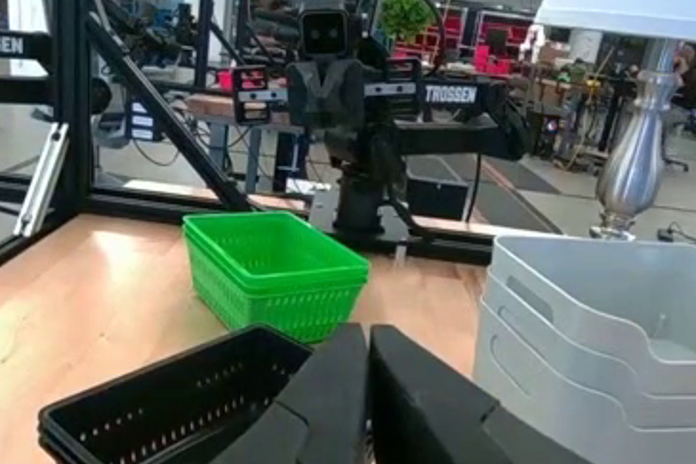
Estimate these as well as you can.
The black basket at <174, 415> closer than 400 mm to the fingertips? Yes
